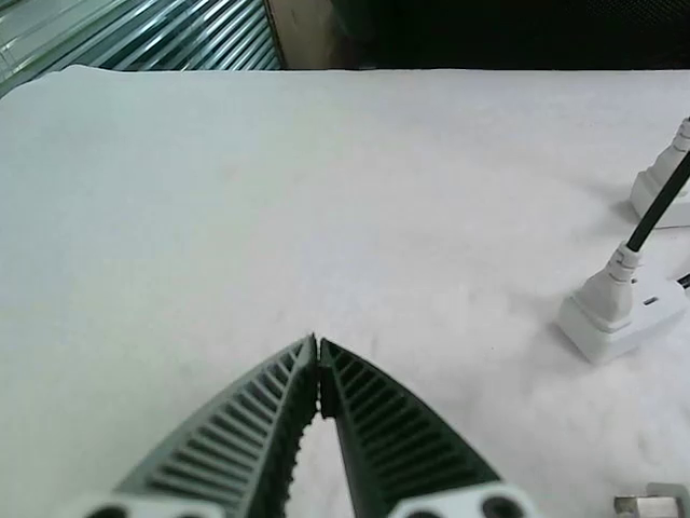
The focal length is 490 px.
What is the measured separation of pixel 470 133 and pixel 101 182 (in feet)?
0.70

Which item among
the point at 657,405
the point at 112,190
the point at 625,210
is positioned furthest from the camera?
the point at 112,190

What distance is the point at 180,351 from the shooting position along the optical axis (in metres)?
0.21

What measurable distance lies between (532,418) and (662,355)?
0.195ft

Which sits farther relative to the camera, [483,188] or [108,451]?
[483,188]

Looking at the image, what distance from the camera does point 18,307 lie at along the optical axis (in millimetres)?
236

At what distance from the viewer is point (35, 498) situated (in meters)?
0.18

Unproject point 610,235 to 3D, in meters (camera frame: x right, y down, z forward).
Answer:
(0.128, -0.008, 0.227)

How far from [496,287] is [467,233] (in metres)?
0.03

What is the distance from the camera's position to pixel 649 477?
165mm

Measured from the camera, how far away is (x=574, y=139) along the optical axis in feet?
0.88

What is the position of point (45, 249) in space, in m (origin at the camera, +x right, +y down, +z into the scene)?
(-0.150, -0.002, 0.257)

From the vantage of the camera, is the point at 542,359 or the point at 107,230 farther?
the point at 107,230

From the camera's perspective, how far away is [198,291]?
0.23m

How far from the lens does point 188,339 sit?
21.5cm

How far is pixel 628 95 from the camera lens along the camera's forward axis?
289 mm

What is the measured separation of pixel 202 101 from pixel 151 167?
0.06 metres

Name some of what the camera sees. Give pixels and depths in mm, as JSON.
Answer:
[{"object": "corded plug", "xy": [615, 283], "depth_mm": 171}, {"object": "white table", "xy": [270, 194], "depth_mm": 266}]
